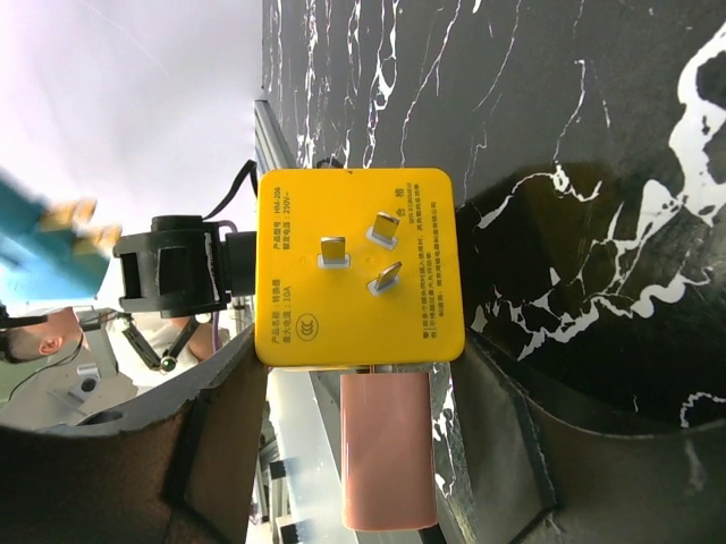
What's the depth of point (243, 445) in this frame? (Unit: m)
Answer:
About 0.11m
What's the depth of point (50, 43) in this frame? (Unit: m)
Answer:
About 0.51m
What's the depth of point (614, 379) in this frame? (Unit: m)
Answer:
About 0.10m
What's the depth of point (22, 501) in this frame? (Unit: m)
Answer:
About 0.05m
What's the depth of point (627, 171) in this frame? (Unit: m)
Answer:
About 0.10m
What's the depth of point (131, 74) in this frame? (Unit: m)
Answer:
About 0.56m
